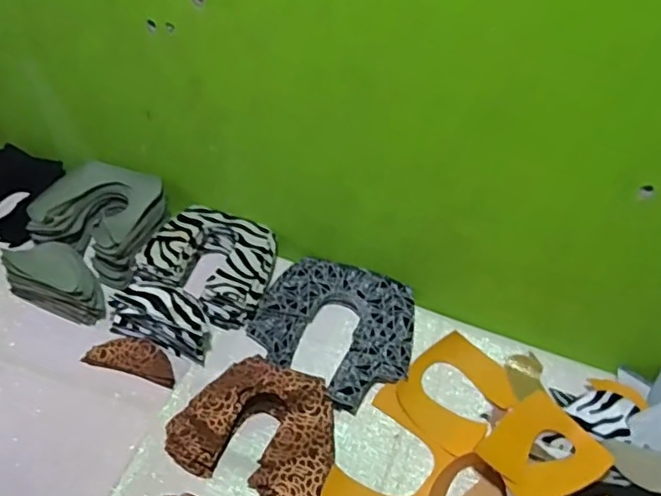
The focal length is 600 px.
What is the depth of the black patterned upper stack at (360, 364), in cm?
73.2
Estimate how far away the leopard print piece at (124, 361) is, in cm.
71.0
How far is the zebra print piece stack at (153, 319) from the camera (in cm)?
71.3
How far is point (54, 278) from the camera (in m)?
0.706
